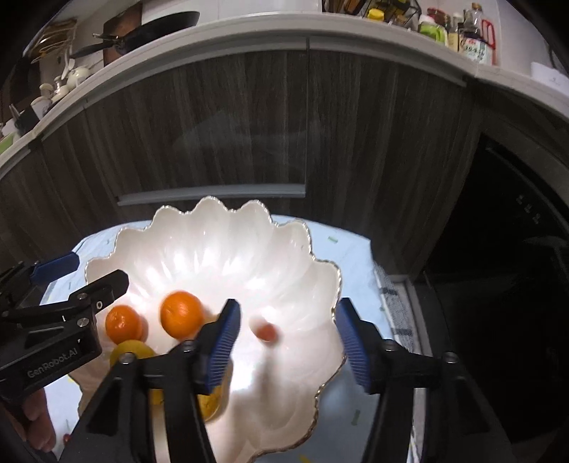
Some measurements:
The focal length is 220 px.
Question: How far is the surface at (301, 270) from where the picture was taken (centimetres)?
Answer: 20.4 centimetres

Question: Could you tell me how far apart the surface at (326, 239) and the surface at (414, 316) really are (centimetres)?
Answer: 60.3 centimetres

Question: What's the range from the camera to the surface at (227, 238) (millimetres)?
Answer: 254 millimetres

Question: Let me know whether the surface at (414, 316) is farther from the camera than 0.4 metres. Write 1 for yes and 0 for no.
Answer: 1

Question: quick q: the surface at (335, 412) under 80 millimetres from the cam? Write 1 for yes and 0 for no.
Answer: 0

